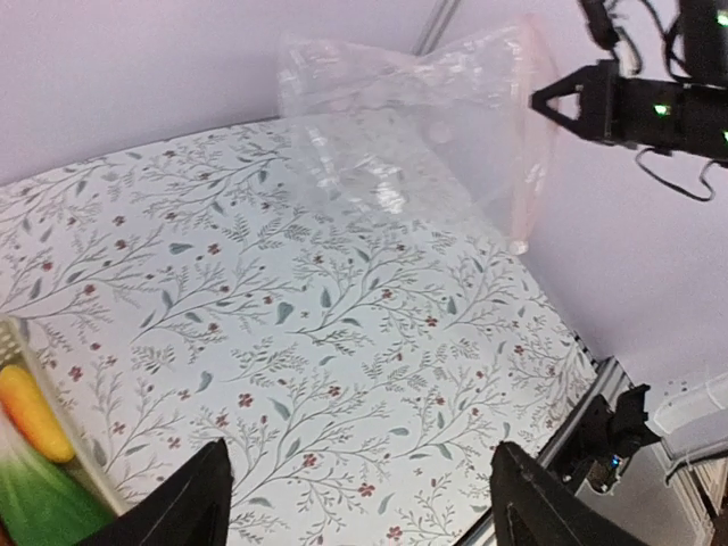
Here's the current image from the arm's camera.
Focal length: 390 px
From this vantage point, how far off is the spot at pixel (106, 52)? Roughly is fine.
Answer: 15 in
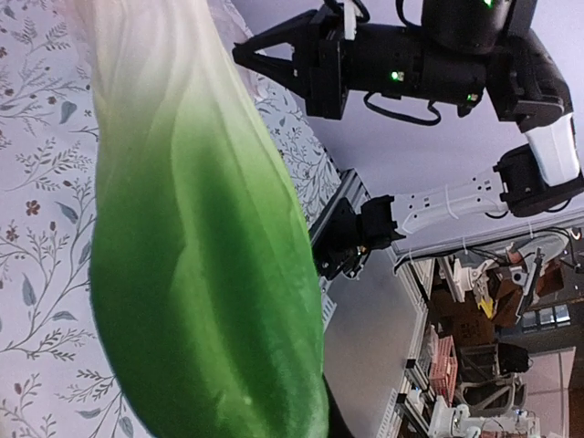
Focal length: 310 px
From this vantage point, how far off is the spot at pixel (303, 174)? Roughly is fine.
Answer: 24 in
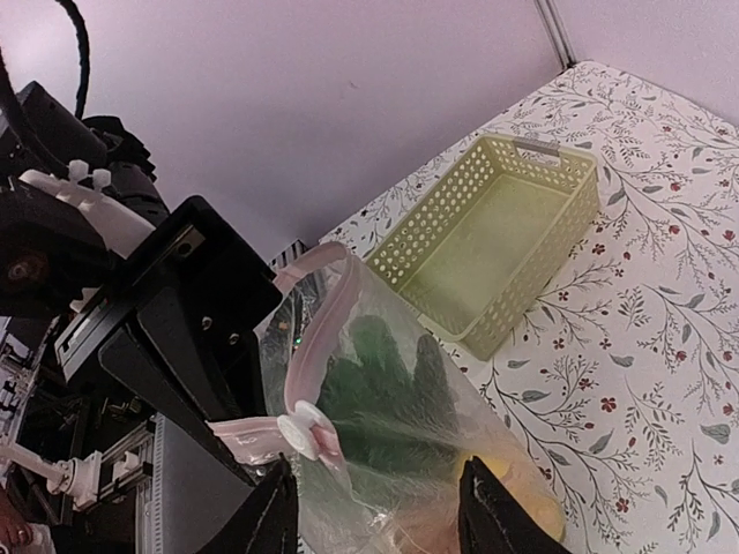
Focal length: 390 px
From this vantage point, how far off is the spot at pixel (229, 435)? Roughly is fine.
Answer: 5 in
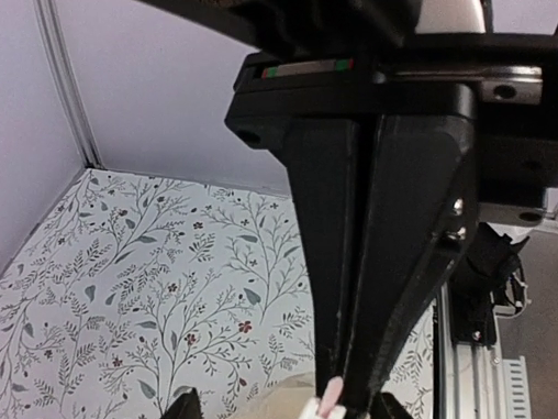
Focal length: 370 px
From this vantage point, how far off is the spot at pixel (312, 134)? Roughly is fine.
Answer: 4 in
